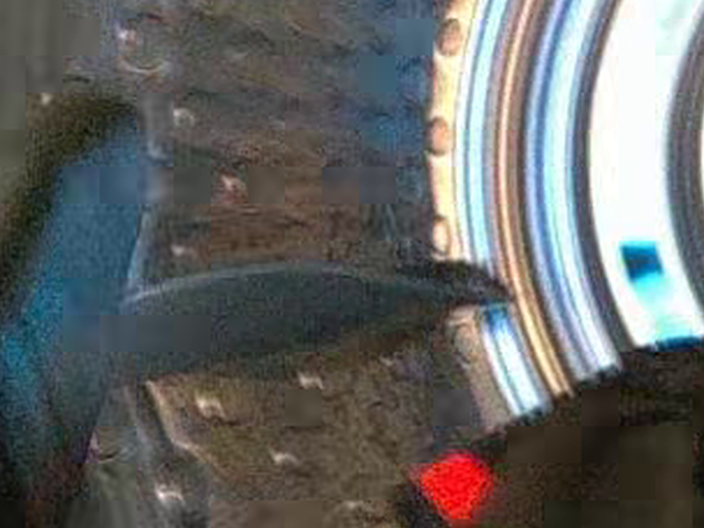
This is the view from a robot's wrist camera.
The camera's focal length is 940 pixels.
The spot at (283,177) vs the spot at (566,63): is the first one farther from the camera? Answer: no
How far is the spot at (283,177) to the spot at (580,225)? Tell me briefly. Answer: 7.5 inches
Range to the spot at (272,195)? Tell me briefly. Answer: 17.8 inches from the camera.
